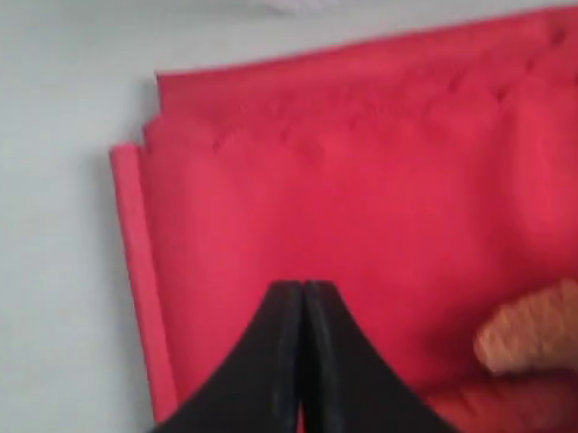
**For this image, determine the depth of pixel (239, 39).
A. 205 millimetres
B. 310 millimetres**
B

**Is pixel (453, 187) in front of pixel (65, 297), as seen from the camera?
A. Yes
B. No**
A

**I want to know how far pixel (65, 255) is from the camera.
A. 343 millimetres
B. 207 millimetres
C. 570 millimetres**
A

**How far off is pixel (46, 47) from whoever took this picture?
A. 335 millimetres
B. 99 millimetres
C. 182 millimetres**
A

